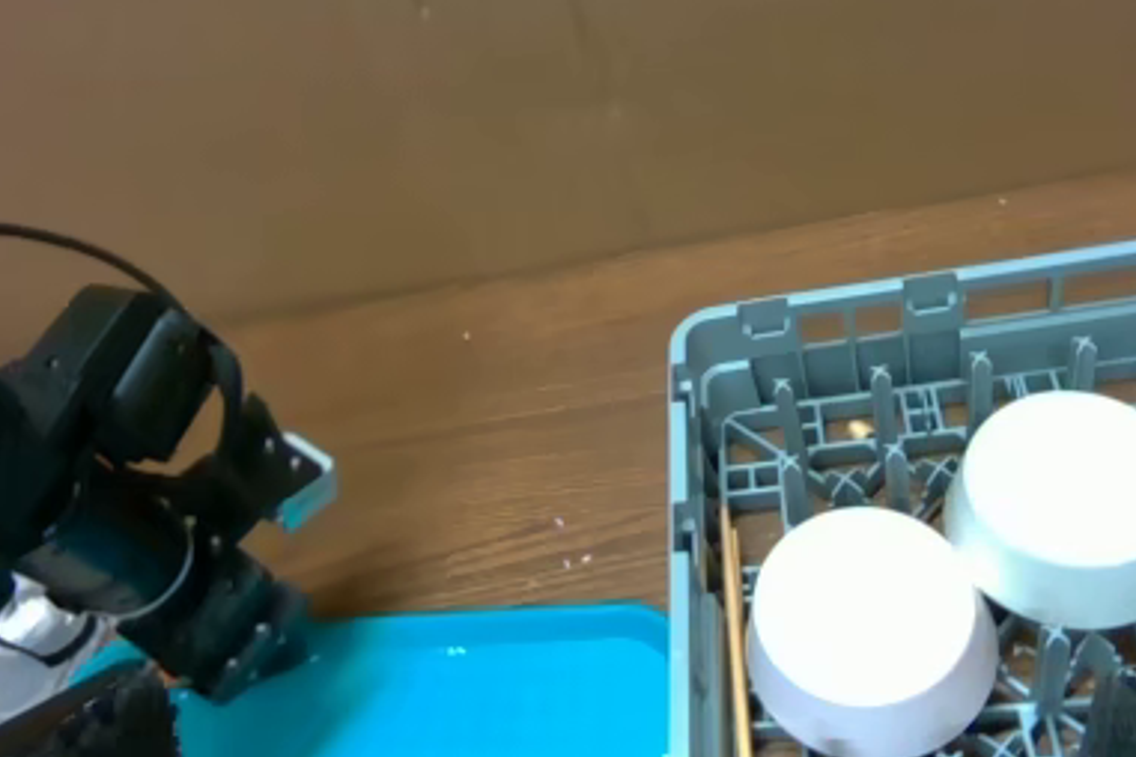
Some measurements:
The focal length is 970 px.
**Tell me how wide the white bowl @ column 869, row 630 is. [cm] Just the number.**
10.7

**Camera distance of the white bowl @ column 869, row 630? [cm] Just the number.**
42.2

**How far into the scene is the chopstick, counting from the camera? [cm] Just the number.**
56.0

